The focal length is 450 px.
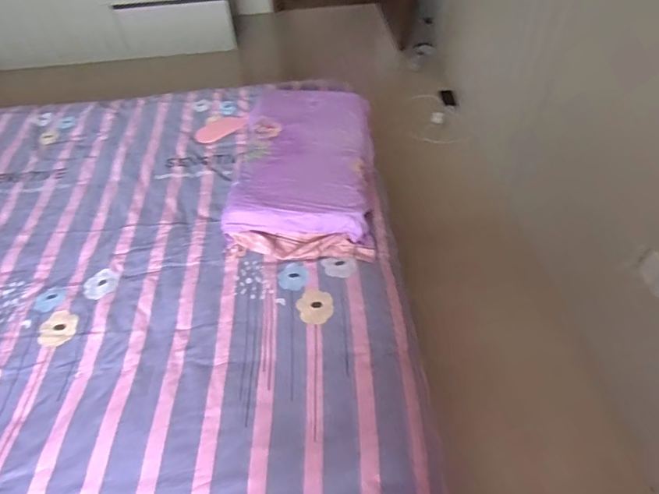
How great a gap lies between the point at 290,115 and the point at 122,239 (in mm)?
574

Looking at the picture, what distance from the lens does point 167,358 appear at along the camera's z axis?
3.029 feet

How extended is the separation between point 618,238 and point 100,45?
2506 millimetres

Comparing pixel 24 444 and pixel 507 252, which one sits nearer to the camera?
pixel 24 444

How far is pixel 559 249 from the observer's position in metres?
1.837

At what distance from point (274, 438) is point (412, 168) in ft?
5.066

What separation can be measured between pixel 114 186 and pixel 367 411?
3.112 feet

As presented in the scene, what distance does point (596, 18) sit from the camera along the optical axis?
1.331m

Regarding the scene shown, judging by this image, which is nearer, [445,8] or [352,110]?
[352,110]

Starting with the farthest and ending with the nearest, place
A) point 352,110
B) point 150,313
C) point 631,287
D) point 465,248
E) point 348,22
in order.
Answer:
point 348,22, point 465,248, point 631,287, point 352,110, point 150,313

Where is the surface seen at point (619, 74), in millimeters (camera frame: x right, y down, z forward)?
(895, -533, 1394)

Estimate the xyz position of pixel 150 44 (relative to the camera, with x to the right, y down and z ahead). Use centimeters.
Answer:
(-95.2, -107.4, 240.2)

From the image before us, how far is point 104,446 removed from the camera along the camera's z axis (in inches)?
32.40

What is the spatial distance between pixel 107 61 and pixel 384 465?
2415mm

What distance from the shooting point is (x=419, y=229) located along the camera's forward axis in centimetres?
212.6

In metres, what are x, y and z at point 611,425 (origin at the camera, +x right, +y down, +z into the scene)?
(1.060, 0.669, 1.698)

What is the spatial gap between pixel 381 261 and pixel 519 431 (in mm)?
1304

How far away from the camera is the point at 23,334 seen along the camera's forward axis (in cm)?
97.2

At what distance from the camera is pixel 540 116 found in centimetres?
168.9

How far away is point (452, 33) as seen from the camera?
2.147m

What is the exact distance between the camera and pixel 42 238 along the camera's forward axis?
1153 mm

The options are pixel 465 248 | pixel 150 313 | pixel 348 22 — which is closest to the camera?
pixel 150 313

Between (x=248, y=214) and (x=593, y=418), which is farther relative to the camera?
(x=593, y=418)
